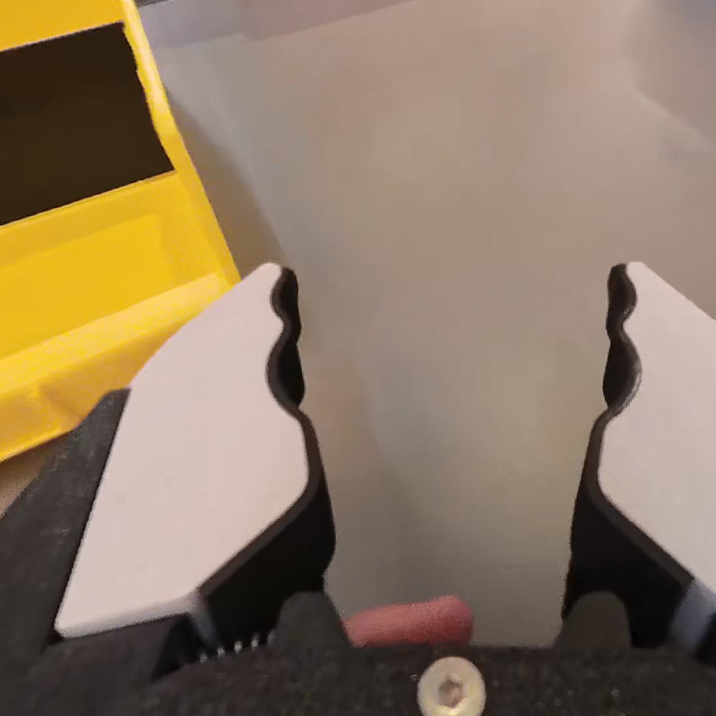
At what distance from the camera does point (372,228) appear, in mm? 261 millimeters
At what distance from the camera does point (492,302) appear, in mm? 223 millimeters
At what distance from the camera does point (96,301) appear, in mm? 267 millimeters
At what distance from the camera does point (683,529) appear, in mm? 63 millimeters
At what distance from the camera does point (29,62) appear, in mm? 247 millimeters
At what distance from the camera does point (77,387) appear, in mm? 190 millimeters
